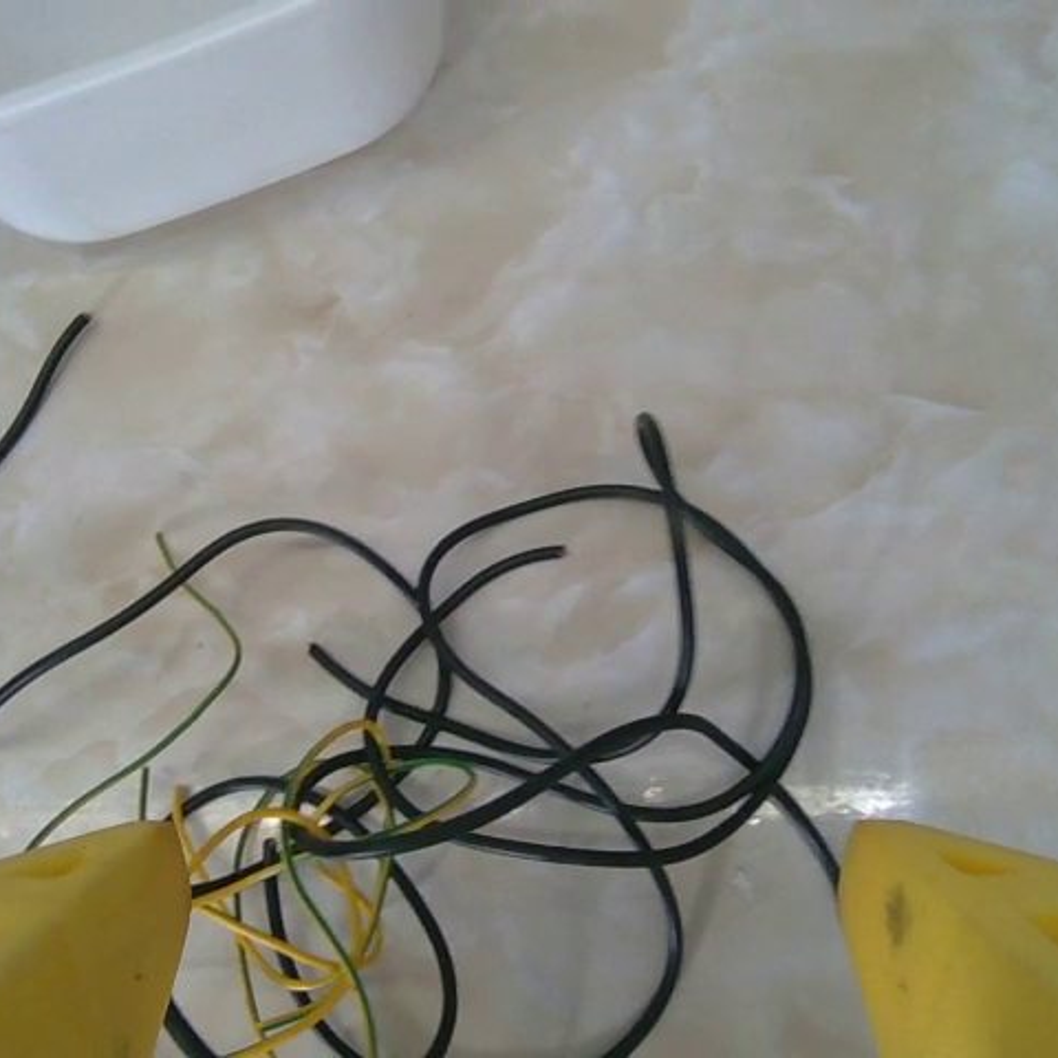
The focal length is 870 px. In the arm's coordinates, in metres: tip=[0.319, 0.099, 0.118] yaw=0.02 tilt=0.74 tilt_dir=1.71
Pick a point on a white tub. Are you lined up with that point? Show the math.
White tub: at (95, 120)
Going straight down, the gripper lands at: (561, 827)
Error right in the image ≈ -0.098 m
Error up in the image ≈ 0.151 m
Image right, in the arm's axes = (cos(yaw), sin(yaw)) = (cos(0.02), sin(0.02)) = (1.000, 0.020)
Image up, in the arm's axes = (-sin(yaw), cos(yaw)) = (-0.020, 1.000)
Move = error right × image right + error up × image up = -0.098 × (1.000, 0.020) + 0.151 × (-0.020, 1.000) = (-0.101, 0.149) m
Goal = tip + move = (0.319, 0.099) + (-0.101, 0.149) = (0.218, 0.248) m
Length of the move = √((-0.101)² + 0.149²) = 0.180 m
Lined up (within 0.02 m)? 0.180 ≥ 0.02, so no
